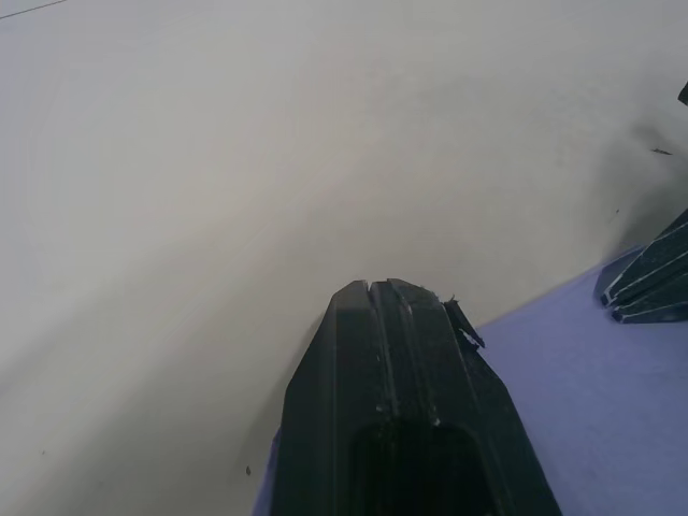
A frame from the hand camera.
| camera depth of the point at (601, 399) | 95 millimeters |
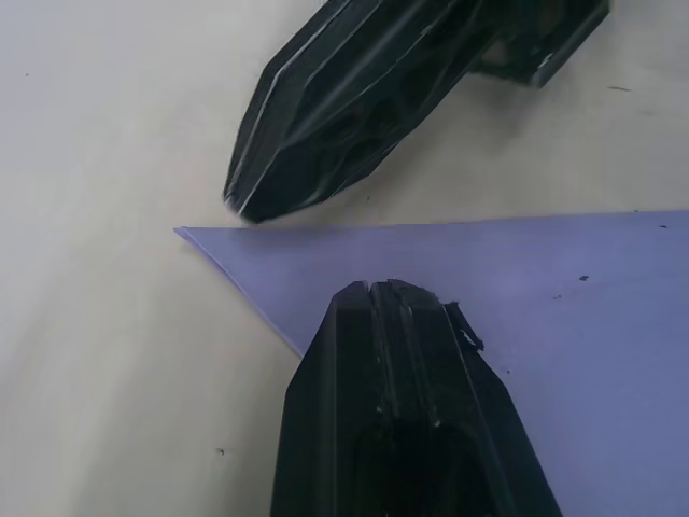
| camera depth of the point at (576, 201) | 111 millimeters |
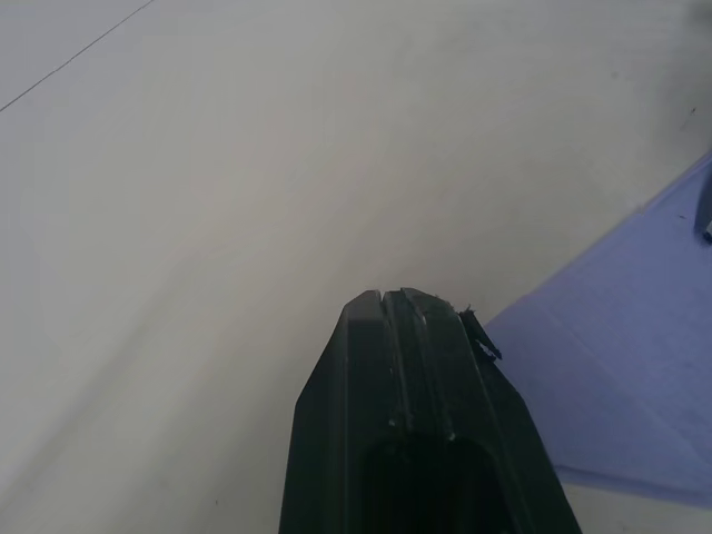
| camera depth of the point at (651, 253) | 114 millimeters |
